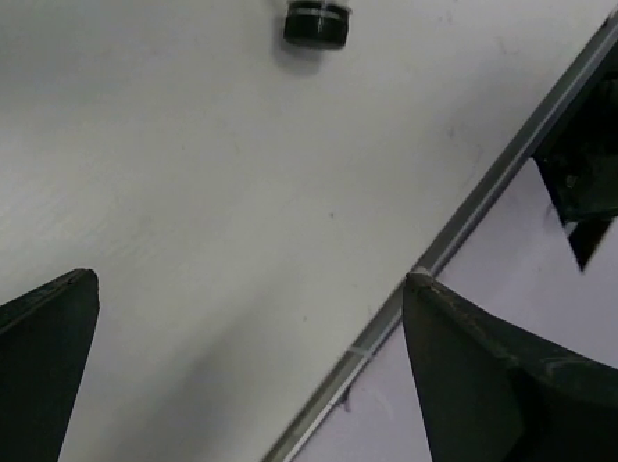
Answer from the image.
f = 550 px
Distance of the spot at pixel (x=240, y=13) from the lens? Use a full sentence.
The camera is separated from the spot at pixel (x=240, y=13) by 273 millimeters.
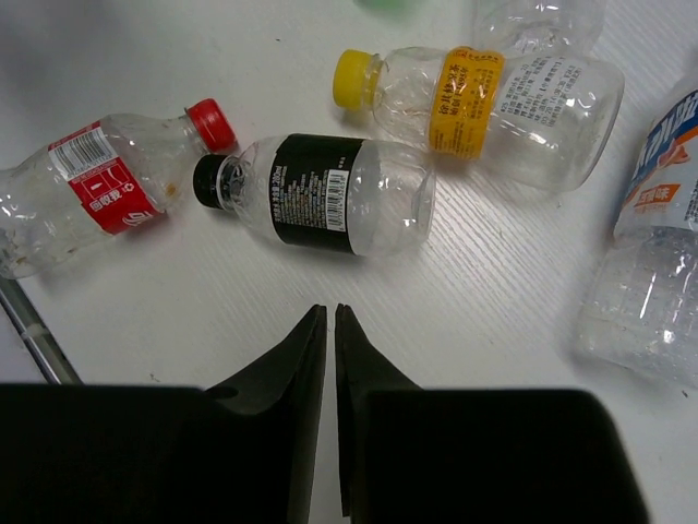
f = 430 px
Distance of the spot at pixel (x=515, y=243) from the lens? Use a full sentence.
The camera is separated from the spot at pixel (x=515, y=243) by 256 millimeters.
